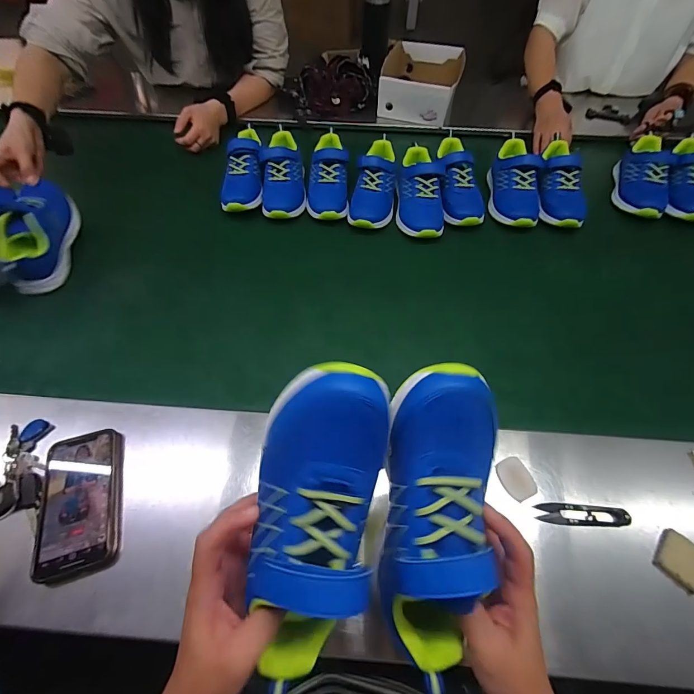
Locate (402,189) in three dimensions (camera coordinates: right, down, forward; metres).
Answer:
(0.112, -0.318, 0.706)

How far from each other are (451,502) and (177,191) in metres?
0.77

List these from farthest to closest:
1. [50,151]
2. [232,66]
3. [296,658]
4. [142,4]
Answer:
[232,66] > [142,4] > [50,151] > [296,658]

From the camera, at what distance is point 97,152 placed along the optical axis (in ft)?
2.41

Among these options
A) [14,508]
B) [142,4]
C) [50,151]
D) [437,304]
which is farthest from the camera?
[142,4]

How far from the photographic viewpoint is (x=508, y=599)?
0.26 m

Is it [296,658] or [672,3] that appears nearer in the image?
[296,658]

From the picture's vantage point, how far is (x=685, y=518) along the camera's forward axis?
412mm

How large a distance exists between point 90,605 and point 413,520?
1.180 ft

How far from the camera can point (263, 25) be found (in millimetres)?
839

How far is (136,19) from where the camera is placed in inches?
30.61

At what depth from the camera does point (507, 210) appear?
71.6 centimetres

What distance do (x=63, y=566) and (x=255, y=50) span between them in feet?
3.56

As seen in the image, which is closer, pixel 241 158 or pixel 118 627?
pixel 118 627

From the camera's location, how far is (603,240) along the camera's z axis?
2.368 ft

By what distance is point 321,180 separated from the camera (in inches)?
28.05

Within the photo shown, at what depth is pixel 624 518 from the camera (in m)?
0.39

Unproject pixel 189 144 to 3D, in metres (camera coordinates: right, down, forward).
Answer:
(-0.368, -0.474, 0.821)

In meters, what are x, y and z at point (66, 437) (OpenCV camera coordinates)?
(-0.359, 0.116, 0.450)

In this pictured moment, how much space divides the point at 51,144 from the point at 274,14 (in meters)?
0.59

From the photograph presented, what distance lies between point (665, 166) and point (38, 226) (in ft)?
3.89

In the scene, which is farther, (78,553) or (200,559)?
(78,553)

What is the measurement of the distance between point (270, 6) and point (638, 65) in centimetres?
94.0
